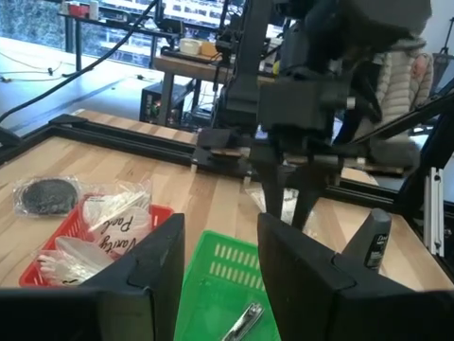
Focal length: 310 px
What sign is the black round disc's horizontal offset from centre if rightward counts as positive, negative or positive?
negative
Pushed sideways the short way to the frame's border, which border does the black round disc hit, left or right?
left
